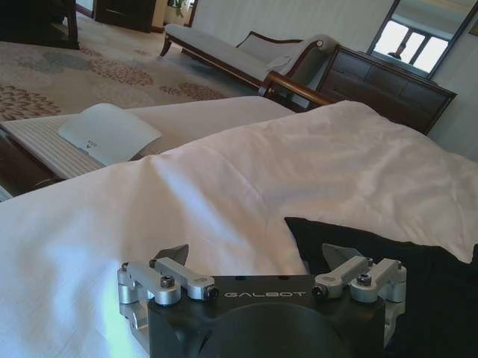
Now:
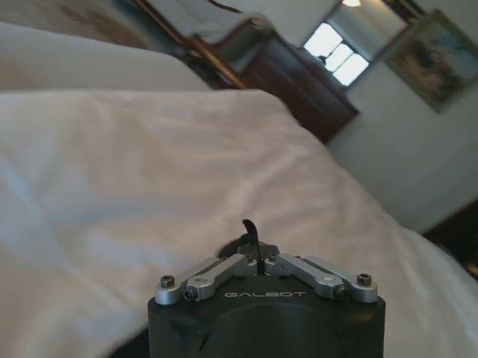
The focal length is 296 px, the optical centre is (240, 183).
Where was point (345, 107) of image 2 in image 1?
[436, 93]
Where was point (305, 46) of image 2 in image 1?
[374, 49]
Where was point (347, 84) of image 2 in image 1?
[430, 70]
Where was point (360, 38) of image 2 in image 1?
[433, 21]
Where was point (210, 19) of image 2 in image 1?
[275, 55]
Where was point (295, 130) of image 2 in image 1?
[390, 126]
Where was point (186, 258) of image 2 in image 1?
[348, 222]
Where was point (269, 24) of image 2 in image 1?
[331, 42]
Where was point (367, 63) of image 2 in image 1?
[446, 43]
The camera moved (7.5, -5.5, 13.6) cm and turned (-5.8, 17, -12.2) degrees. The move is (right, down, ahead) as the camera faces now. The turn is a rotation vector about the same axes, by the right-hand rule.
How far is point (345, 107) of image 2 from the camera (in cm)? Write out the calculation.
Match in image 1: (436, 93)
Lens distortion: small
With the camera's turn undone = (436, 93) rotated by (5.8, -17, 12.2) degrees = (347, 105)
Disparity in x = 347 - 345 = 2 px, too small to triangulate
Estimated depth ≈ 276.6 cm
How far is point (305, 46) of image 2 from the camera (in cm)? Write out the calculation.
Match in image 1: (374, 49)
Lens distortion: small
With the camera's turn undone = (374, 49) rotated by (5.8, -17, 12.2) degrees = (309, 48)
Disparity in x = 309 - 305 = 4 px, too small to triangulate
Estimated depth ≈ 308.7 cm
